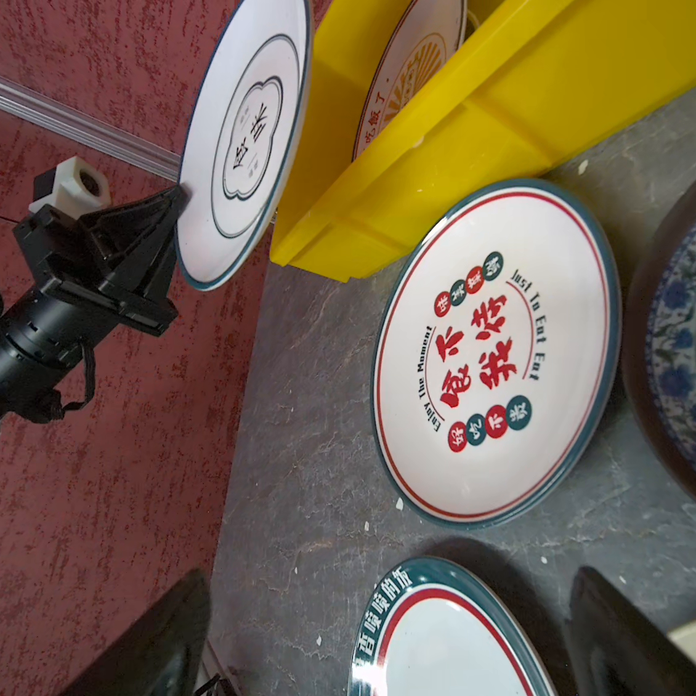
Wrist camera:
Query: On which side of the gripper does the yellow plastic bin at (560, 70) appear in the picture, right or left?
(1) right (2) left
Result: (1) right
Query: What is the camera-frame offset (left/right, up/down, forward/back) of the plate at (495, 358) relative to the yellow plastic bin at (560, 70)?
(1) 1.2 cm left; 12.2 cm up; 6.7 cm forward (2) 1.2 cm left; 12.2 cm down; 6.7 cm forward
Result: (2) 1.2 cm left; 12.2 cm down; 6.7 cm forward
